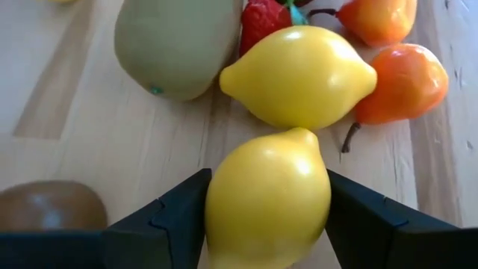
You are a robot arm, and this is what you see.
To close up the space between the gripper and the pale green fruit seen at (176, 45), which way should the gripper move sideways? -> Left.
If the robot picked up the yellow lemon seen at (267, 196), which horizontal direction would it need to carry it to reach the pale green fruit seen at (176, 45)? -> Left.
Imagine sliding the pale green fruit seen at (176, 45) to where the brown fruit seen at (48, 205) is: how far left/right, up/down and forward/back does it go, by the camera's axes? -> 5.2cm to the left; 6.5cm down; 0.0cm forward.
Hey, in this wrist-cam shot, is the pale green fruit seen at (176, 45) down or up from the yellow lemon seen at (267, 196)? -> Up.
